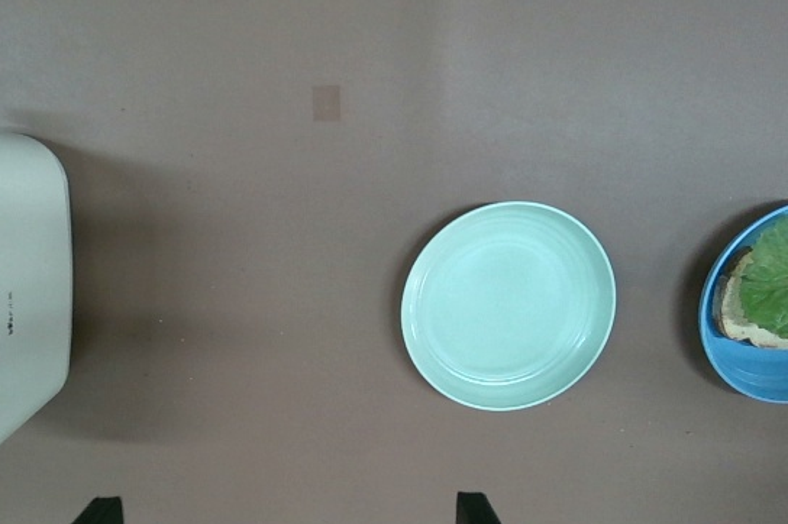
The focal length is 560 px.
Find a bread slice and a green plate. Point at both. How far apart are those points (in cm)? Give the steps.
Bread slice: at (732, 322), depth ~ 52.3 cm
Green plate: at (509, 297), depth ~ 52.5 cm
Difference across the image ~ 21.1 cm
Depth difference = 52.5 - 52.3 = 0.2 cm
Distance = sqrt(difference across the image**2 + depth difference**2) = sqrt(21.1**2 + 0.2**2) = 21.1 cm
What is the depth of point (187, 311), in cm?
52.7
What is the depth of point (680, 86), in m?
0.492
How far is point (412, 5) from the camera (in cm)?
47.1
